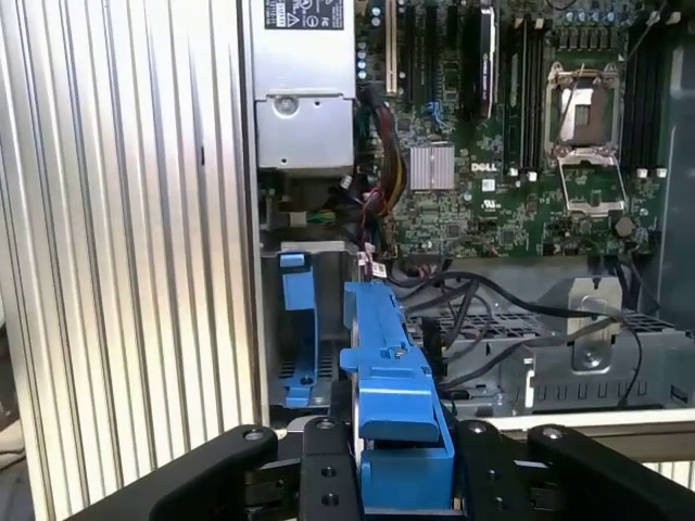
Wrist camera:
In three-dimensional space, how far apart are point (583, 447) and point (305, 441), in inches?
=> Looks like 2.6 inches.
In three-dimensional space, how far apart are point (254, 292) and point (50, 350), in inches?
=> Looks like 12.7 inches.
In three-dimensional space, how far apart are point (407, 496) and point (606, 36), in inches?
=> Looks like 19.6 inches.
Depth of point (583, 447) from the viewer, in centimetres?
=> Roughly 10.1 centimetres.
